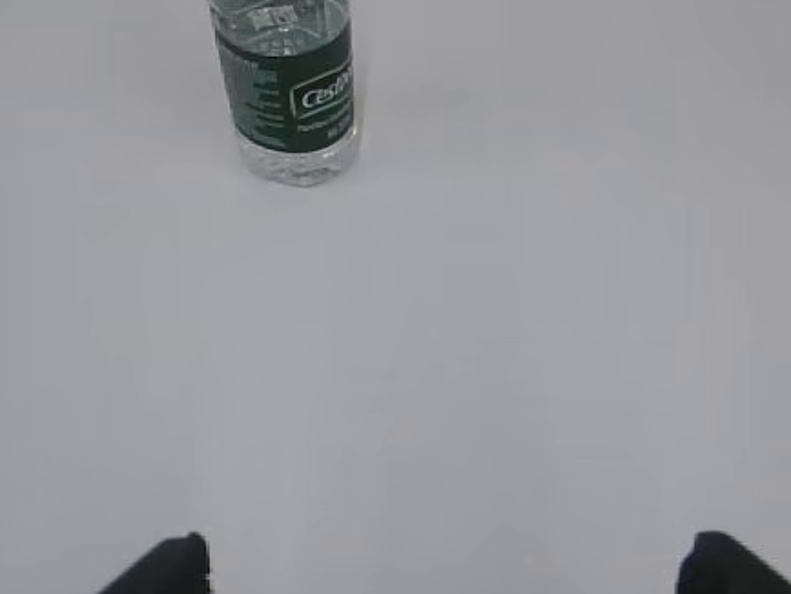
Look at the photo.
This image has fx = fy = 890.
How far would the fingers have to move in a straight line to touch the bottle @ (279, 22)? 29.8 cm
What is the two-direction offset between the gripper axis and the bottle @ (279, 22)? left 5.8 cm and up 5.3 cm
